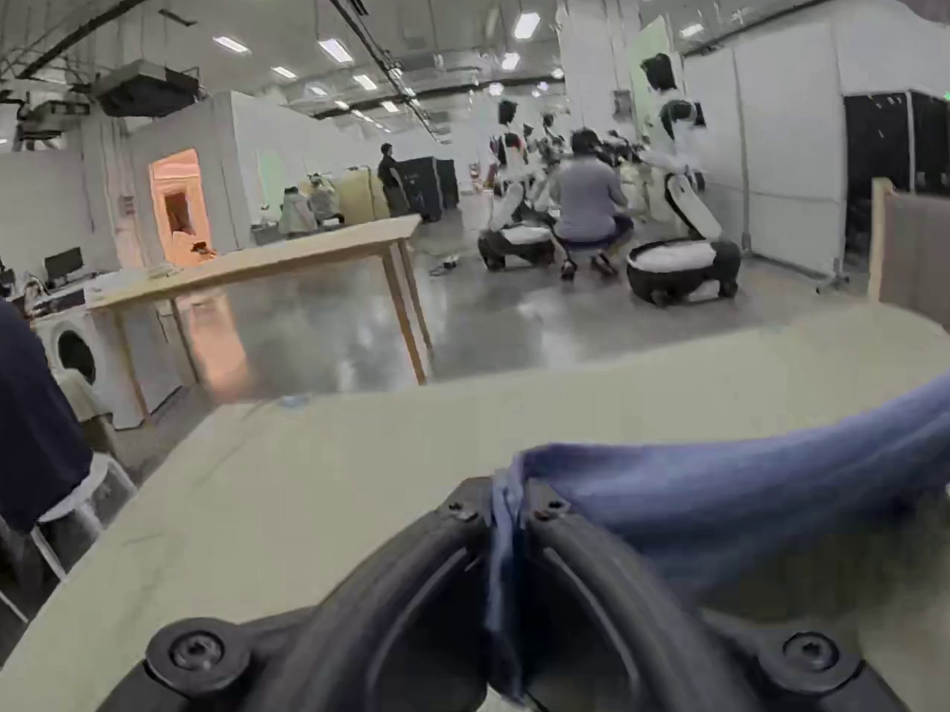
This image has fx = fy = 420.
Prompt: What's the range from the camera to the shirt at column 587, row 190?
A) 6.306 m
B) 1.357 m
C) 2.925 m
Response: C

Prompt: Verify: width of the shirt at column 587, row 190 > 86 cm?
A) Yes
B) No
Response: B

